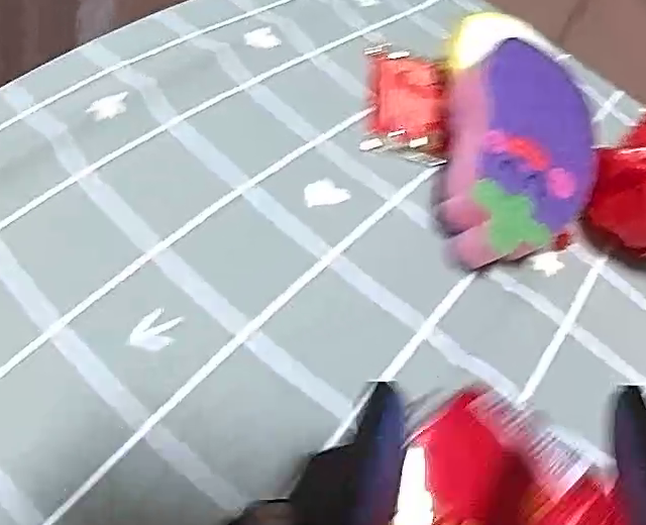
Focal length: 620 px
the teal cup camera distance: not in the image
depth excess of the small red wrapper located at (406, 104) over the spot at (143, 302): 9.5 centimetres
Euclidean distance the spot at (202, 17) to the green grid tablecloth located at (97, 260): 16.6 centimetres
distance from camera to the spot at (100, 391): 18.9 centimetres
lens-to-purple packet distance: 25.0 centimetres
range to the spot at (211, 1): 33.1 centimetres
